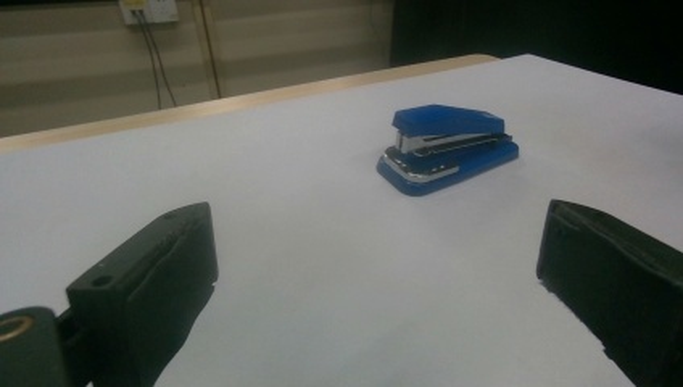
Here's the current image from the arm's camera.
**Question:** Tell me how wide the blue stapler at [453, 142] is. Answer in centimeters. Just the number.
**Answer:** 6.6

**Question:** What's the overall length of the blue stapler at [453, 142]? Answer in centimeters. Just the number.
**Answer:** 11.8

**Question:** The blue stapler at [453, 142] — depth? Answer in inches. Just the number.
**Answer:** 11.7

